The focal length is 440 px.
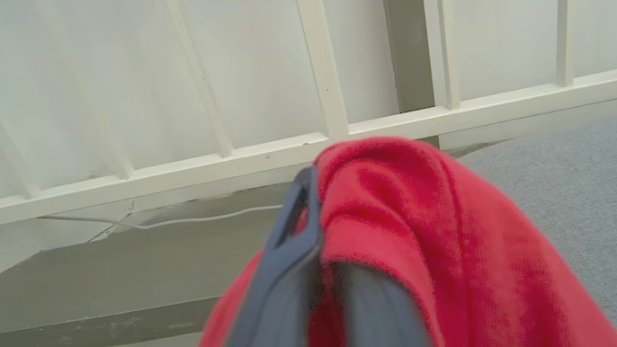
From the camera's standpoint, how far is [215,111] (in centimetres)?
73.6

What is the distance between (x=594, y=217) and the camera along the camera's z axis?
0.322 meters

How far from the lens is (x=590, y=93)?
0.695 m

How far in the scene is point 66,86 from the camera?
3.091 ft

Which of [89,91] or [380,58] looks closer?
[89,91]

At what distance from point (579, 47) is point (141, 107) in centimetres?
95.3

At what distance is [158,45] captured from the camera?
91.3cm

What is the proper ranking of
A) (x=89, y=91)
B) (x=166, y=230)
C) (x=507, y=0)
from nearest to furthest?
(x=89, y=91), (x=507, y=0), (x=166, y=230)

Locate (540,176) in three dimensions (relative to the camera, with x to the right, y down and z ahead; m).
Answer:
(0.205, 0.003, 0.385)

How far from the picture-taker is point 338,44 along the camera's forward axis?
91.1 cm

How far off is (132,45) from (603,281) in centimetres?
91.1

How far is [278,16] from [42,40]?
497 mm

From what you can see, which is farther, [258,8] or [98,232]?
[98,232]

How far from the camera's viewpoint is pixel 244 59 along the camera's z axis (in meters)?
0.929

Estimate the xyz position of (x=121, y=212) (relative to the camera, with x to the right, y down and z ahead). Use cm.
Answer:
(-44.4, 9.4, 105.6)

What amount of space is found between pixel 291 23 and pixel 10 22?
0.572 meters

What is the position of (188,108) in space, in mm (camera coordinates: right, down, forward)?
(-269, -146, 983)

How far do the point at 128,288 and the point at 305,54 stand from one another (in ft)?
1.889

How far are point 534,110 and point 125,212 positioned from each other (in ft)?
2.979

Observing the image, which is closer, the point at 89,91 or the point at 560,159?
the point at 560,159

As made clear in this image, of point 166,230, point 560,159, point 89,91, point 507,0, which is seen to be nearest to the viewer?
point 560,159

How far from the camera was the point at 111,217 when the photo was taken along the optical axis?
3.401 feet

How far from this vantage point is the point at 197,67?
0.698 m
